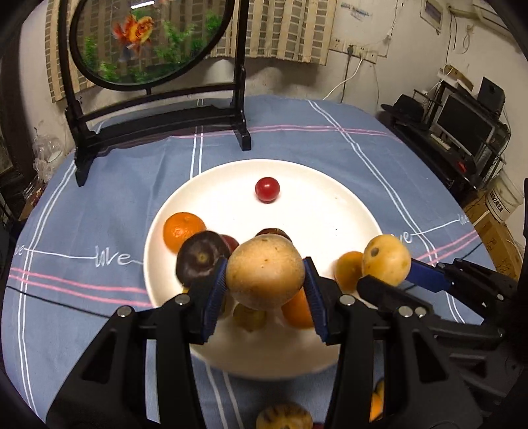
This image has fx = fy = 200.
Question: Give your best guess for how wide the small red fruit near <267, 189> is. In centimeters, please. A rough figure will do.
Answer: 3 cm wide.

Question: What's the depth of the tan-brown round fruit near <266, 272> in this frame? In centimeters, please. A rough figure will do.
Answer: The tan-brown round fruit near <266, 272> sits about 10 cm away.

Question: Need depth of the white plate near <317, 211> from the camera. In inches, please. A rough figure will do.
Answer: I'd estimate 10 in.

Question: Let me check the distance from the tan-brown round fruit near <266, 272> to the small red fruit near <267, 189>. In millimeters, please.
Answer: The distance is about 160 mm.

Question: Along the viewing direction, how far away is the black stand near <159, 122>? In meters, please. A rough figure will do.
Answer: Roughly 0.33 m from the viewpoint.

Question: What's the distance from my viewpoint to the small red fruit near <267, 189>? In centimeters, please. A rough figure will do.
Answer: 25 cm or so.

